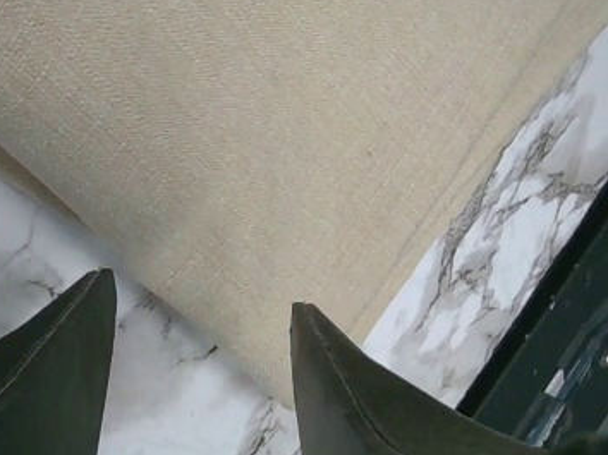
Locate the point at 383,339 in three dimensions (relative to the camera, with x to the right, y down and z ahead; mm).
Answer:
(32, 46, 282)

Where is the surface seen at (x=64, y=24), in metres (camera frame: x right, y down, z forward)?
(-0.054, -0.046, 0.148)

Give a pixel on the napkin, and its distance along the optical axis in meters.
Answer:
(239,35), 0.182 meters

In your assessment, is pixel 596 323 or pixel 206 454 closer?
pixel 206 454

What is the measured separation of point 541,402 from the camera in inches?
15.25

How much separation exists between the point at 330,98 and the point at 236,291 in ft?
0.218

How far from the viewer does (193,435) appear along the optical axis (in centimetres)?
22.8

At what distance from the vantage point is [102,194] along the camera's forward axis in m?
0.168

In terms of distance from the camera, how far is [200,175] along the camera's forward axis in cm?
18.3

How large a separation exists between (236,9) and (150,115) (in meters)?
0.038

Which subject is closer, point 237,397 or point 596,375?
point 237,397

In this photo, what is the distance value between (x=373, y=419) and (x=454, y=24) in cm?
18.9

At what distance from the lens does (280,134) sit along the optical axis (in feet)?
0.659

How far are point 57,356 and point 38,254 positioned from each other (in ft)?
0.256

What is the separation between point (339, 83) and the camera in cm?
21.3

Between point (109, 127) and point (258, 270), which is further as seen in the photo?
point (258, 270)

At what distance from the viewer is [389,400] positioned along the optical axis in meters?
0.089

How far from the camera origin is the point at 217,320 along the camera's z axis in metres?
0.200
